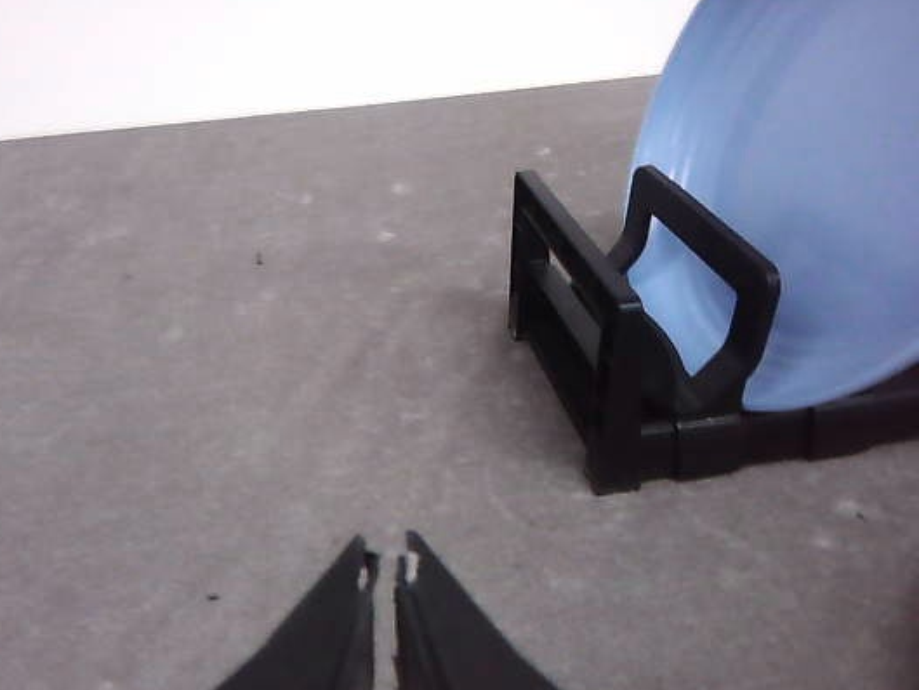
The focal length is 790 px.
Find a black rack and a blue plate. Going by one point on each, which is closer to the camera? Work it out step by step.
Black rack: pixel (650, 421), depth ≈ 28.5 cm
Blue plate: pixel (782, 117), depth ≈ 32.6 cm
Comparison: 28.5 < 32.6
Closer: black rack
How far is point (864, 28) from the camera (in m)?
0.294
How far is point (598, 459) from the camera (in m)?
0.282
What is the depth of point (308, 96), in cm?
69.0
